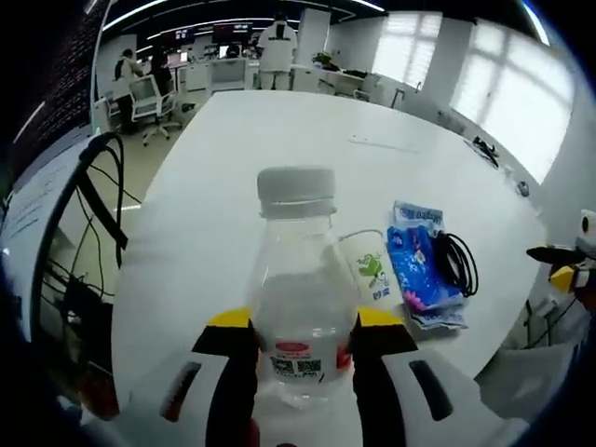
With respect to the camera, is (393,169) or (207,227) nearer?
(207,227)

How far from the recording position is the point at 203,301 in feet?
0.592

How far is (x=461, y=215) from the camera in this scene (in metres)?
0.359

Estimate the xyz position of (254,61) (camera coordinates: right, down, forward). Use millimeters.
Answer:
(-709, -2262, 2031)

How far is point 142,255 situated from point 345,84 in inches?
145.34

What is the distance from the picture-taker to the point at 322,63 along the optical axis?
8.912ft

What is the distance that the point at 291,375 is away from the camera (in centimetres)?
7.9

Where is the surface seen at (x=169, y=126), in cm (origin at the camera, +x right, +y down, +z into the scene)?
(-195.0, -138.0, 208.2)

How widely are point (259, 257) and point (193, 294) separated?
3.59 inches

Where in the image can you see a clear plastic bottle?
(298, 280)

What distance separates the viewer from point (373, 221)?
296mm

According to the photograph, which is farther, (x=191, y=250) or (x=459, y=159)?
(x=459, y=159)

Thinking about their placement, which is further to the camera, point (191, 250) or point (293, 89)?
point (293, 89)

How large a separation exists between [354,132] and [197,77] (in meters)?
5.310

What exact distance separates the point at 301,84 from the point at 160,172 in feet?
10.127

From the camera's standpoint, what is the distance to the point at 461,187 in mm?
460

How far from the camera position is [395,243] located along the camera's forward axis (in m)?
0.245

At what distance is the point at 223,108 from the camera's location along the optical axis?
0.563 m

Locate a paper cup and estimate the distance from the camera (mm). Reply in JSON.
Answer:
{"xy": [366, 270], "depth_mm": 171}

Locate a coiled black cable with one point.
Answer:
[459, 264]

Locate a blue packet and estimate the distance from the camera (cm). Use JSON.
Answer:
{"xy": [415, 270], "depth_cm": 22.2}

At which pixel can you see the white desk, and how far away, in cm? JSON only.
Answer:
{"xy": [270, 141], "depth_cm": 41.9}
